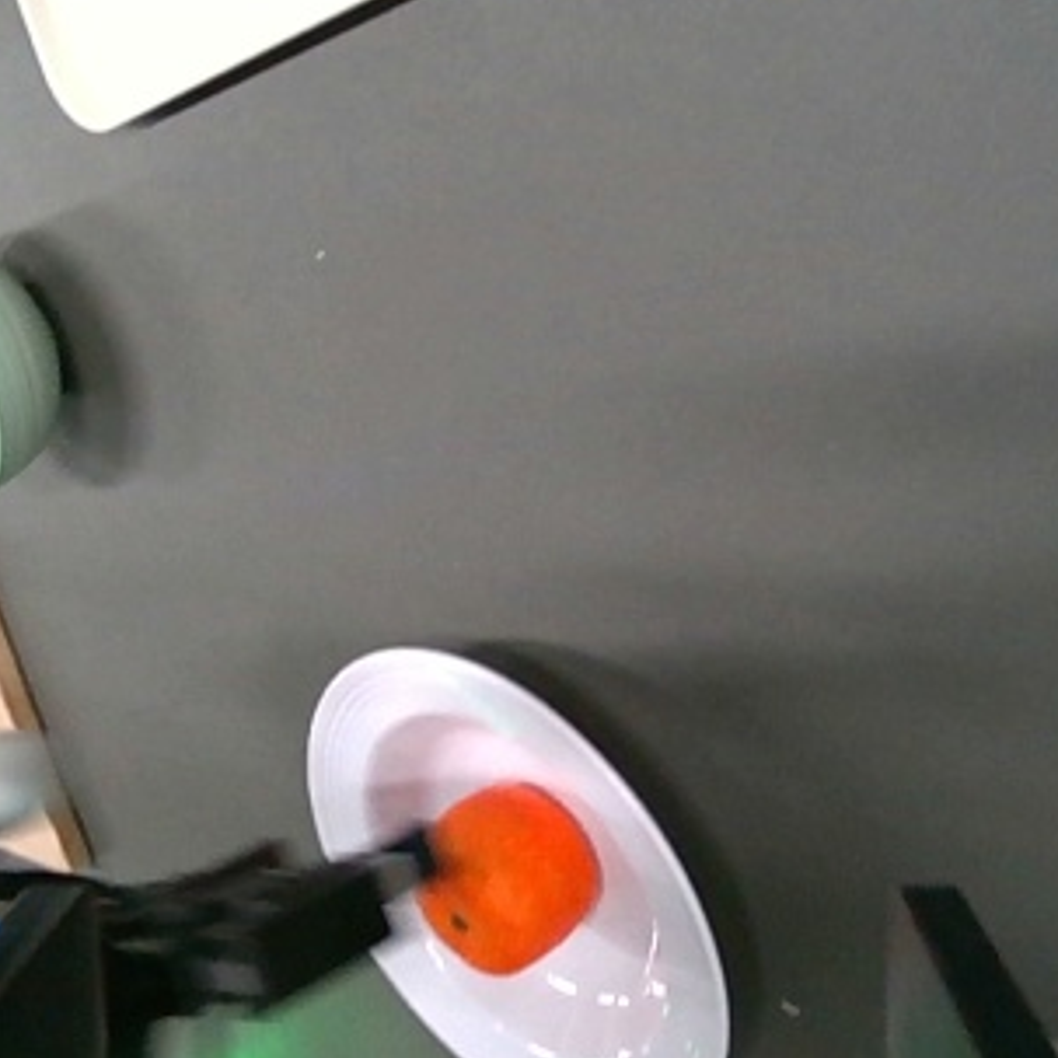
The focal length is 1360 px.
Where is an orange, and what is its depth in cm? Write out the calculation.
Pixel: (515, 885)
Endpoints: (442, 938), (568, 812)
Size in pixels = sqrt((568 - 442)^2 + (938 - 812)^2) = 178 px
Physical size: about 6.7 cm
Depth = focal length * physical size / size in pixels = 1360 * 6.7 / 178 = 51.2 cm
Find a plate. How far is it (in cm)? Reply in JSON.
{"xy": [605, 1042], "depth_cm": 54.0}
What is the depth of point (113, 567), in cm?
72.2
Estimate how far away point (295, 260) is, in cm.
53.4
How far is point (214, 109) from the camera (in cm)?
53.4
